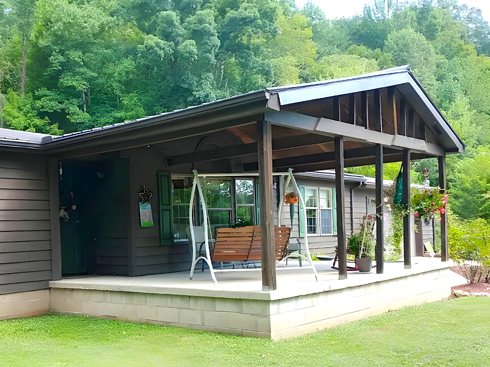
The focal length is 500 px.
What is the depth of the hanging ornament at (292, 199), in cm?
690.2
